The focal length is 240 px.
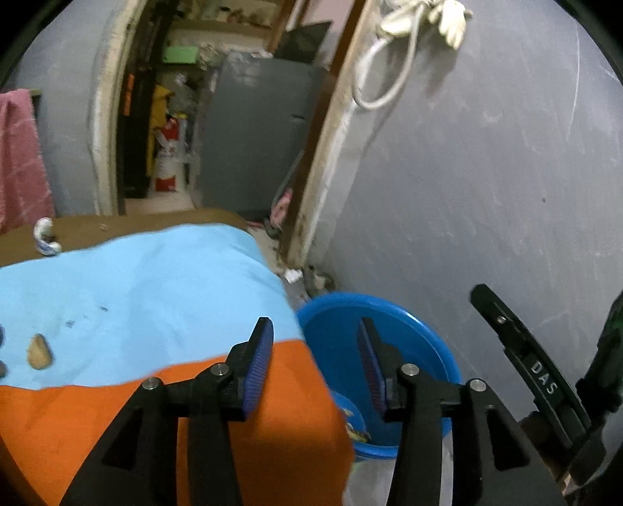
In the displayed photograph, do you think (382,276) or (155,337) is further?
(382,276)

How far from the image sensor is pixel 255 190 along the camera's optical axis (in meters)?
1.109

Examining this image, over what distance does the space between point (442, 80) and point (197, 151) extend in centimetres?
111.3

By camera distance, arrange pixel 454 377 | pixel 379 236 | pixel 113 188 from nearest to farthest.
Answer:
pixel 454 377 → pixel 113 188 → pixel 379 236

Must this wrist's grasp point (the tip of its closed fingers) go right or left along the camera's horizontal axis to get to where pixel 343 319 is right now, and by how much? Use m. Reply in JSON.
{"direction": "right", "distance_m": 0.051}

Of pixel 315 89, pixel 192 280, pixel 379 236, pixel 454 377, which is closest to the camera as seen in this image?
pixel 192 280

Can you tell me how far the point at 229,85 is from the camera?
2.334 ft

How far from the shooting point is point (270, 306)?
16.9 cm

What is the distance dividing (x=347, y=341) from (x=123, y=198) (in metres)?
0.803

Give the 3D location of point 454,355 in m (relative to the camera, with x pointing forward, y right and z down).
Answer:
(0.540, 0.394, 0.259)

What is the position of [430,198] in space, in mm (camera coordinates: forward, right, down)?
(579, 322, -174)

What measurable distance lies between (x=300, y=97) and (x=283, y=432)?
1141mm

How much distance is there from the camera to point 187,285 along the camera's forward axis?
0.164m

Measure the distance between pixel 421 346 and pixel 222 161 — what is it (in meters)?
1.008

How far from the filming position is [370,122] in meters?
0.698

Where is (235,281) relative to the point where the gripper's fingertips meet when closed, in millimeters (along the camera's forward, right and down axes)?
(46, -59, -20)

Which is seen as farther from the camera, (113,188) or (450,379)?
(113,188)

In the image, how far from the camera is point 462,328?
0.523 m

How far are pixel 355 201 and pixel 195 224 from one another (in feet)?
2.297

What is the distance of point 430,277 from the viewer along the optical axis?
608 mm

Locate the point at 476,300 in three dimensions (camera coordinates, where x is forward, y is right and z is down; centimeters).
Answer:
(14.6, 12.2, 2.8)

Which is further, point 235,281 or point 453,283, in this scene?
point 453,283

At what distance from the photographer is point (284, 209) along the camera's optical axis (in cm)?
113.7

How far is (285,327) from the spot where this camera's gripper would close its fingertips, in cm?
3.5

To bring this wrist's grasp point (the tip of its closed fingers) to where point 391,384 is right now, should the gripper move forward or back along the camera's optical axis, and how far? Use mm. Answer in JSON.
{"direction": "back", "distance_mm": 60}

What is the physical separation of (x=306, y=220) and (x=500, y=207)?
67.4cm

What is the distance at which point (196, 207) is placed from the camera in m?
1.128
